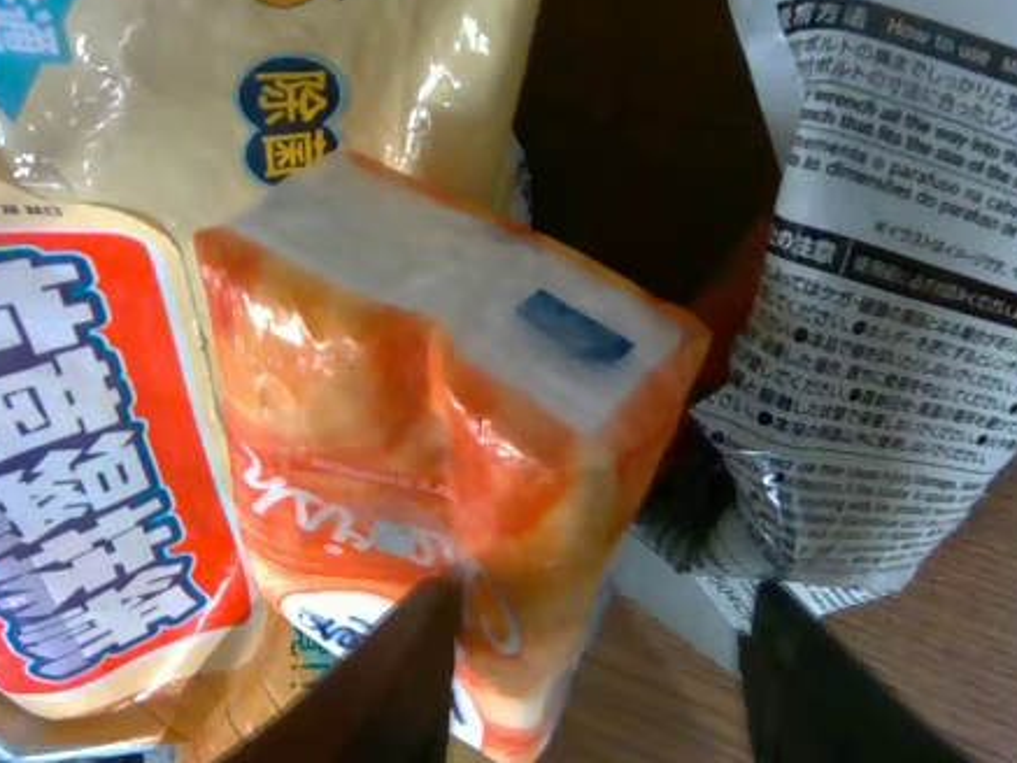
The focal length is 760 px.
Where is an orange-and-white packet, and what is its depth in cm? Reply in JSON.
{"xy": [454, 371], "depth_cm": 7.1}
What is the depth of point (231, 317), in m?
0.075
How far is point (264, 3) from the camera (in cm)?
7.6
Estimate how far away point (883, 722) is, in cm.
6.0
